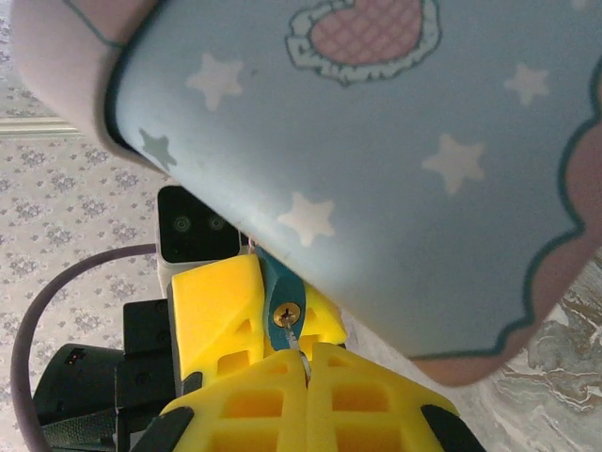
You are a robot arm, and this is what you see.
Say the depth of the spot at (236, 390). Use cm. approximately 7.1 centimeters
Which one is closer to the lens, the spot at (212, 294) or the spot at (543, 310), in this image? the spot at (543, 310)
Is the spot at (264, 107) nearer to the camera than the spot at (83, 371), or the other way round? the spot at (264, 107)
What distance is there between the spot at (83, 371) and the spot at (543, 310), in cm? approximately 23.2 centimeters
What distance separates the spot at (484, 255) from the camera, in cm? approximately 4.5 centimeters
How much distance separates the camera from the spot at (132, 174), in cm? approximately 78.9 centimeters
